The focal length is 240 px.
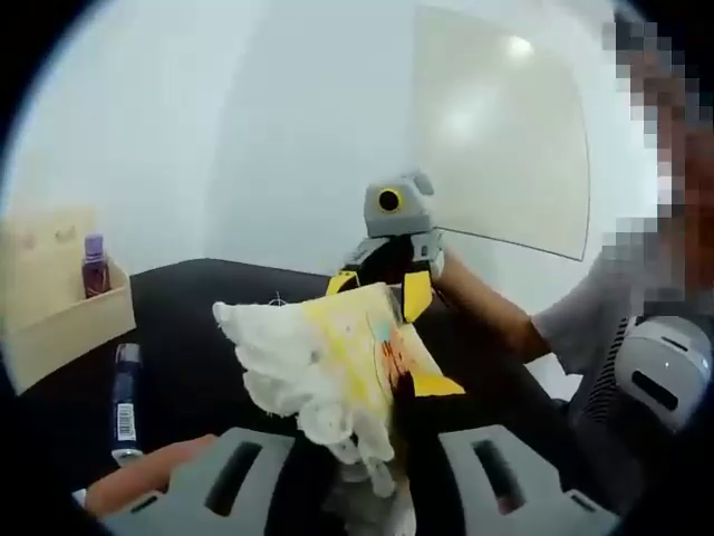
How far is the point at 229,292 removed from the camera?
353 millimetres

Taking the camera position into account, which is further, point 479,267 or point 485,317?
point 479,267

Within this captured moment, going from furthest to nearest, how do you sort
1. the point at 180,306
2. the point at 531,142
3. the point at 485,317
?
the point at 531,142
the point at 485,317
the point at 180,306

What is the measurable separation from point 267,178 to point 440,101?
46.6 cm

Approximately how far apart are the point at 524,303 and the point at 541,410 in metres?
0.449

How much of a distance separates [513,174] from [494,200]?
9.4cm

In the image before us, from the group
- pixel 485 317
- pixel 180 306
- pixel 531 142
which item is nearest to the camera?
pixel 180 306

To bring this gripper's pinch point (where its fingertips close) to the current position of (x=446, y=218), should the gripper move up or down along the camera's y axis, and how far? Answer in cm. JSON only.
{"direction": "up", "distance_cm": 16.5}

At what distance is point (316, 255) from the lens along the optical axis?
0.546 metres

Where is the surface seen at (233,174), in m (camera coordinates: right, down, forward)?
(-0.339, -0.247, 0.518)

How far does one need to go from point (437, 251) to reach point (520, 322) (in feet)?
0.645

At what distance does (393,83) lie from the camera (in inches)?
17.47

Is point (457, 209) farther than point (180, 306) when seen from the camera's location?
Yes

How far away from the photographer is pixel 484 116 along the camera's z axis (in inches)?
17.32

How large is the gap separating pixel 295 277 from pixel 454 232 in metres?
0.370

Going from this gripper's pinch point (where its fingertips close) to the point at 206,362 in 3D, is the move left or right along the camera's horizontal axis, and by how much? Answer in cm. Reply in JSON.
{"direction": "left", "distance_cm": 14.1}

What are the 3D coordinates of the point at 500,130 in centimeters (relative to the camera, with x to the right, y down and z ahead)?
(34.5, -34.8, 44.3)

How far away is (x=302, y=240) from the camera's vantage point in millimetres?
542

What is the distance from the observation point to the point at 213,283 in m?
0.378

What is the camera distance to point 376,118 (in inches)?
18.52

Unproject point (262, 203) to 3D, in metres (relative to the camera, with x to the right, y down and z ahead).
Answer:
(-0.246, -0.160, 0.530)

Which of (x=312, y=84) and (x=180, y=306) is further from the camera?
(x=312, y=84)

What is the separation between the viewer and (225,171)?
51.7 centimetres

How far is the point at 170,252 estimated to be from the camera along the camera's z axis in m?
0.436

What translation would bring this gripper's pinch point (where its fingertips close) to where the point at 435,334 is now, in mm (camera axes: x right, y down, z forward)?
(104, 40, 184)

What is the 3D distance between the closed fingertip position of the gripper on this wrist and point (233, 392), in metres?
0.111

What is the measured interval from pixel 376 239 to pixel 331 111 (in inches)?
16.04
